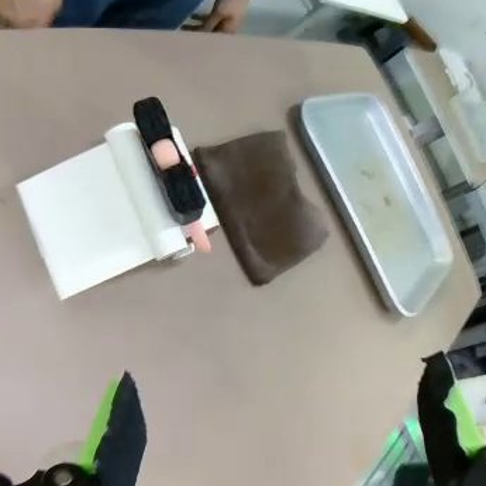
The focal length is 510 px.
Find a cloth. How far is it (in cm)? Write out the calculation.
Position in the image: (272, 226)
Opposite edges: (236, 140), (291, 267)
Apparent size = sqrt((291 - 236)**2 + (267 - 140)**2) = 138 px
Physical size ~ 16.1 cm
Distance = focal length * physical size / apparent size = 510 * 16.1 / 138 = 59.5 cm
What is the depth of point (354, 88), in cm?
92.7
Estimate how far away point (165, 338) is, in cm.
44.5
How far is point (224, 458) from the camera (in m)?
0.437
